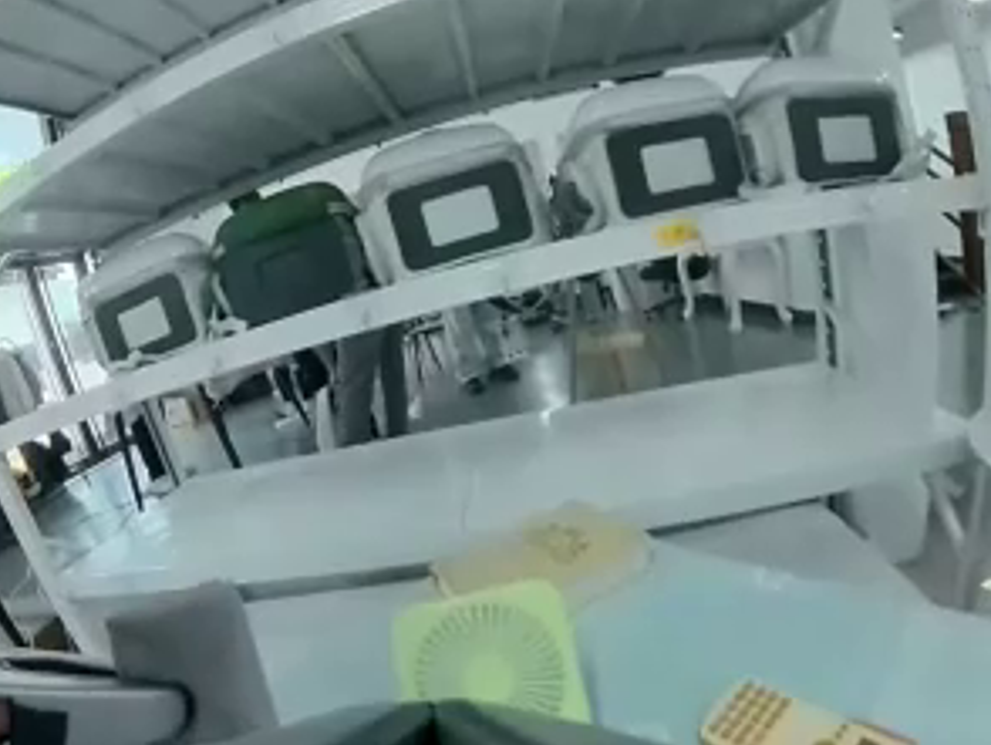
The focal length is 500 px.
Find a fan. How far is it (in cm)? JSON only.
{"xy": [493, 642], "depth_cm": 36.5}
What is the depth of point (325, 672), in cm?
54.1
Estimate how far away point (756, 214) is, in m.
0.587
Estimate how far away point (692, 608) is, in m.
0.476
